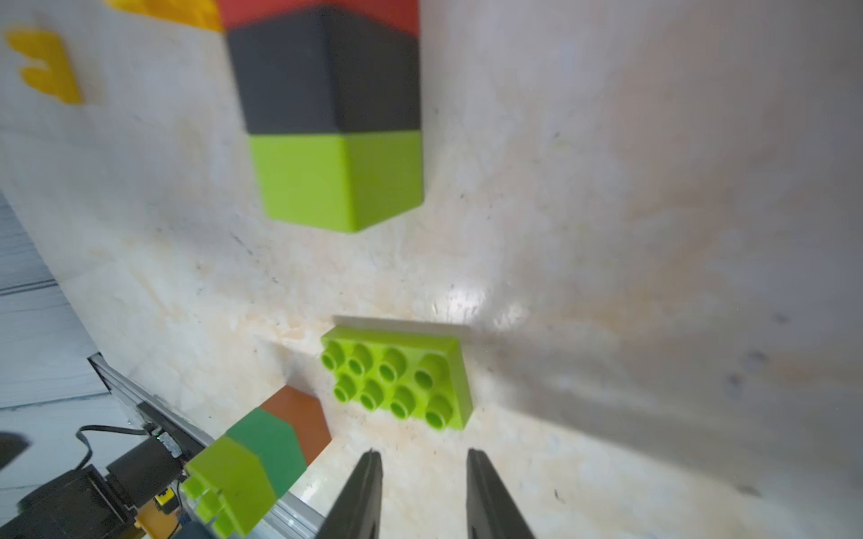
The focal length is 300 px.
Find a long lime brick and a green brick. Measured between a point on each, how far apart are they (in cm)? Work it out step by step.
Long lime brick: pixel (334, 180), depth ≈ 6.5 cm
Green brick: pixel (400, 373), depth ≈ 11.0 cm
Gap in the image plane ≈ 5.2 cm
Depth gap = 11.0 - 6.5 = 4.5 cm
Total distance = sqrt(gap in the image plane^2 + depth gap^2) = sqrt(5.2^2 + 4.5^2) = 6.9 cm
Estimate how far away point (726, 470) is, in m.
0.077
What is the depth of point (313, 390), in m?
0.175
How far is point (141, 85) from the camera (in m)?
0.142
